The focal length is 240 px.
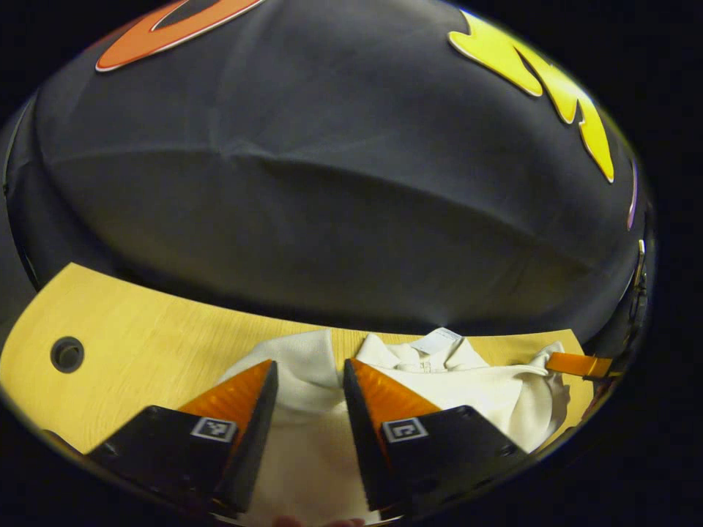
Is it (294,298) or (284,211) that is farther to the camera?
(294,298)

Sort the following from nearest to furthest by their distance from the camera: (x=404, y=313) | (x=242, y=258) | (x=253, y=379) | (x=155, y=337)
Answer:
(x=253, y=379), (x=155, y=337), (x=242, y=258), (x=404, y=313)

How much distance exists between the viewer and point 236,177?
0.169 meters

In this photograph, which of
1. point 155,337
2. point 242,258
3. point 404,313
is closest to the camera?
point 155,337

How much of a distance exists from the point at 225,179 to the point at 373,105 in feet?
0.470

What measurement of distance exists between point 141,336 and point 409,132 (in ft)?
1.019

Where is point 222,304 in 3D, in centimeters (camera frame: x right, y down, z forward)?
(-15.5, 5.7, 24.9)

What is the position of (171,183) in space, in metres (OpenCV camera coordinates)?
(-0.162, -0.088, 0.157)

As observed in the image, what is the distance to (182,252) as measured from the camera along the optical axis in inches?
7.93

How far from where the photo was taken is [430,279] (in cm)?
25.2

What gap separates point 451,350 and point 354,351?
134mm

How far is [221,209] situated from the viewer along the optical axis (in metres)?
0.184

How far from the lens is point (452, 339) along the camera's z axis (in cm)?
28.4

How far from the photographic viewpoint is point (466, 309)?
0.294 meters

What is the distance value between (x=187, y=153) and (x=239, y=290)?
17.4 centimetres

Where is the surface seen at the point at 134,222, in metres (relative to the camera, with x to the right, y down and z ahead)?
(-0.232, -0.054, 0.169)

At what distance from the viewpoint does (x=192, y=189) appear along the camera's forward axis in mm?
166

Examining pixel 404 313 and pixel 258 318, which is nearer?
pixel 258 318

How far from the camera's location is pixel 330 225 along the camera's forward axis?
0.675 ft

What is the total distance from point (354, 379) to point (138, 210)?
266 millimetres

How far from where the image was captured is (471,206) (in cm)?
20.3

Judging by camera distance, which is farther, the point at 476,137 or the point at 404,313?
the point at 404,313

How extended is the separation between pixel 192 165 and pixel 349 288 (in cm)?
21.1
